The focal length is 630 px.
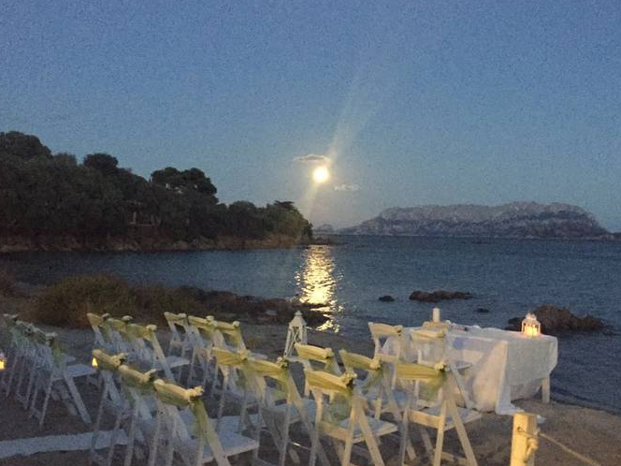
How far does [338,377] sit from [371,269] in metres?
56.3

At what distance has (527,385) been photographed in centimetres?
794

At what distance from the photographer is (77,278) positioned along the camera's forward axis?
15202 millimetres

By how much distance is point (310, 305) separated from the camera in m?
26.8

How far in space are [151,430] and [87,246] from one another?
72.9 metres

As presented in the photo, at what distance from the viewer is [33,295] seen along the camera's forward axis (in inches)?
748

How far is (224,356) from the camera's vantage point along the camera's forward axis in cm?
509

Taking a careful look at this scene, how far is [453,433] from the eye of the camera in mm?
6427

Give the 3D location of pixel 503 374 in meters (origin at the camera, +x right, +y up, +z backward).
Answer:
(2.27, -1.67, -7.23)

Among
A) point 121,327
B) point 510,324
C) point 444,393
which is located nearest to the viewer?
point 444,393

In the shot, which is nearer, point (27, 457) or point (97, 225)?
point (27, 457)

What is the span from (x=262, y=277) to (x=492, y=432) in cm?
4059

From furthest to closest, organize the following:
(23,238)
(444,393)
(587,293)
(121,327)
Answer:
1. (23,238)
2. (587,293)
3. (121,327)
4. (444,393)

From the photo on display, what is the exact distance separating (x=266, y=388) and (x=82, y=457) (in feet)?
5.40

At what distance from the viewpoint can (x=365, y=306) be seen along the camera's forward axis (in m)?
29.0

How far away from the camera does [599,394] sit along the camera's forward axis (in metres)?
11.1

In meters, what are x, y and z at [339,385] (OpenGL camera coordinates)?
(0.20, -1.04, -4.26)

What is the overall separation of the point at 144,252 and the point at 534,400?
242 feet

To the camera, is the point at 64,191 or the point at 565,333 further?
the point at 64,191

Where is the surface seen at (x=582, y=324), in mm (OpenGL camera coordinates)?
(9126, -3067, -20491)

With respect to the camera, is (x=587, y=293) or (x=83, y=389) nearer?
(x=83, y=389)

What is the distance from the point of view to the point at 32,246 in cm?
6598

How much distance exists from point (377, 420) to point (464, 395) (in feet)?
4.91
